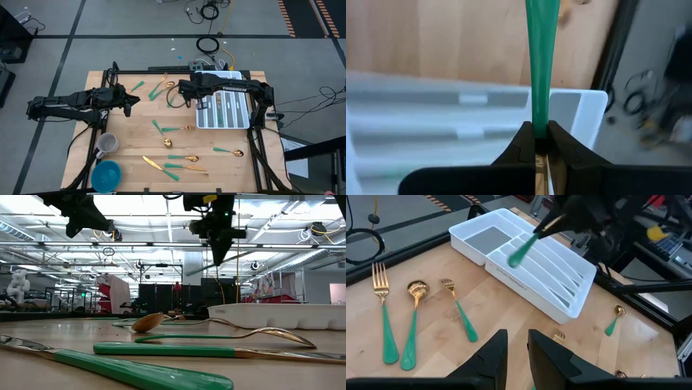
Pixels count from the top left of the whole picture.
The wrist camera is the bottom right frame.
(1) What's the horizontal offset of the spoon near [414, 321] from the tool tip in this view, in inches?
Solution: Maybe 6.6 inches to the left.
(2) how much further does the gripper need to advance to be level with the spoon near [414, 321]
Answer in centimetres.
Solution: It's 22.7 centimetres.
